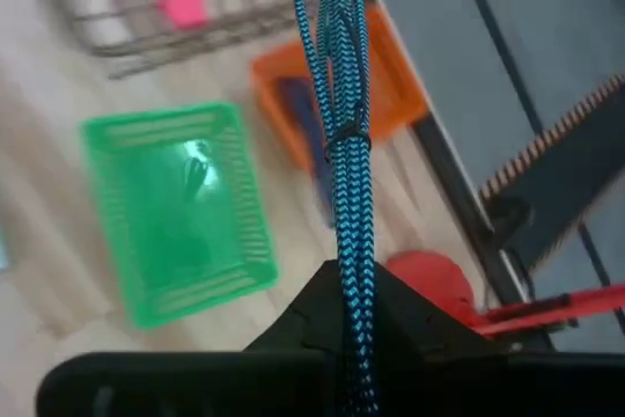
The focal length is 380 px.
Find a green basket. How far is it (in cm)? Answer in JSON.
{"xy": [173, 175], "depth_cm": 33.0}
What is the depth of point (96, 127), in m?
0.262
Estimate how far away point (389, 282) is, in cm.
9.0
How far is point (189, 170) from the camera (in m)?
0.335
